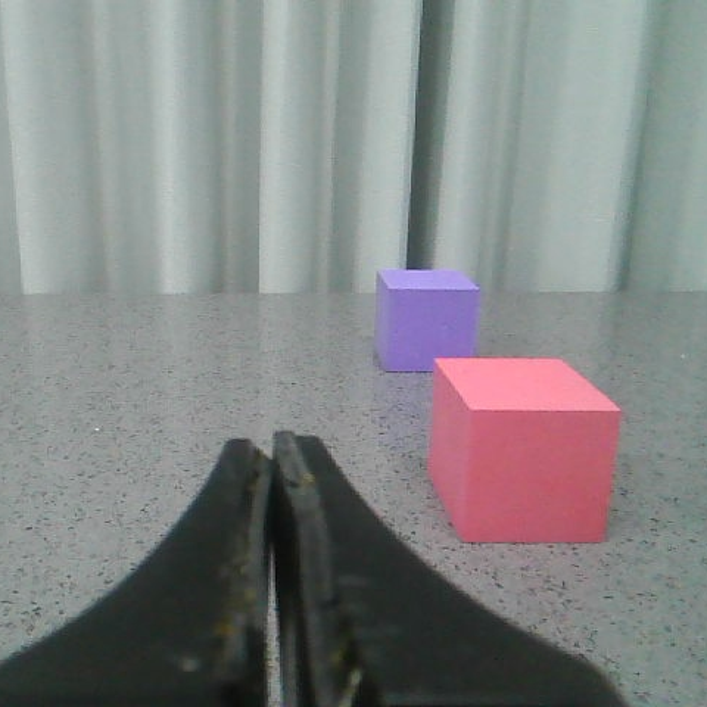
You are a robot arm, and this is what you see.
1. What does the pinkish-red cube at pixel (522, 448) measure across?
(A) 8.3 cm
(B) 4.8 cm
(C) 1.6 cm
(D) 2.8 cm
A
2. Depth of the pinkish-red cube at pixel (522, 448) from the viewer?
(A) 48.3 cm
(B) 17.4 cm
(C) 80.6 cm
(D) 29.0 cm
D
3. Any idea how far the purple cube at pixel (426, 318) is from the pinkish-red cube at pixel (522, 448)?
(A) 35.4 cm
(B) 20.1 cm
B
